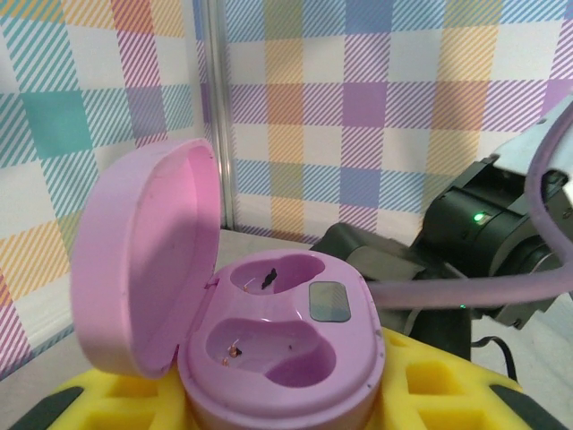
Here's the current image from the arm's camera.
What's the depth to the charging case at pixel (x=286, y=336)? 7.0cm
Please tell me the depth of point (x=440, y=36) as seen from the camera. 62.5cm
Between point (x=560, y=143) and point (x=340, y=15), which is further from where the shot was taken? point (x=340, y=15)
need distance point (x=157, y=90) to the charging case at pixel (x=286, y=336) 70.0cm
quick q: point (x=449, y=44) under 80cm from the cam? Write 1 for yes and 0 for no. 1
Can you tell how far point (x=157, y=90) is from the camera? 67.2cm
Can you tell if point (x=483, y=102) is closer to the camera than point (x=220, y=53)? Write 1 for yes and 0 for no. 1
